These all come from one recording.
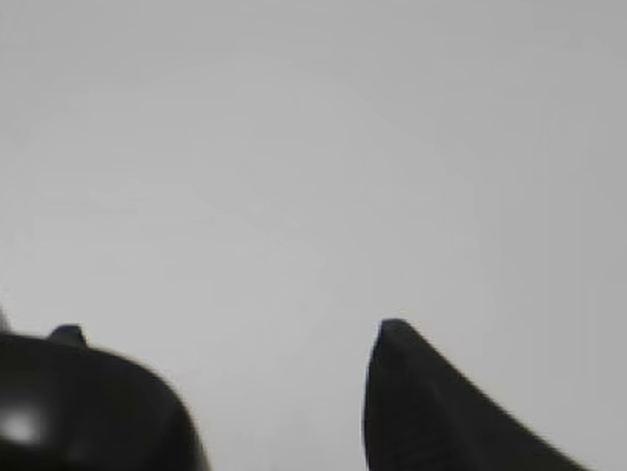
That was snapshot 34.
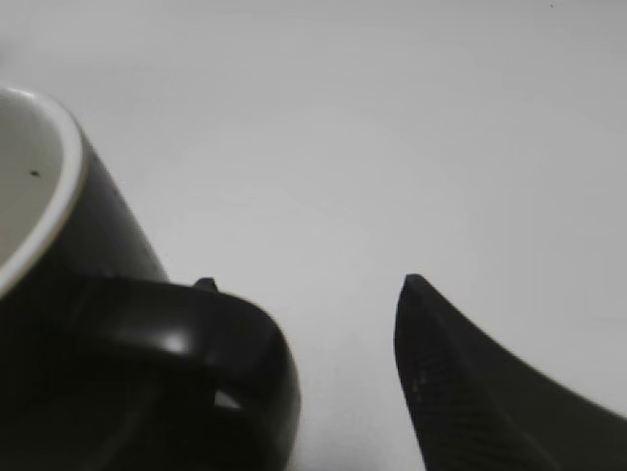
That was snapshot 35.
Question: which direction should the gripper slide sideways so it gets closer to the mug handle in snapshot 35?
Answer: left

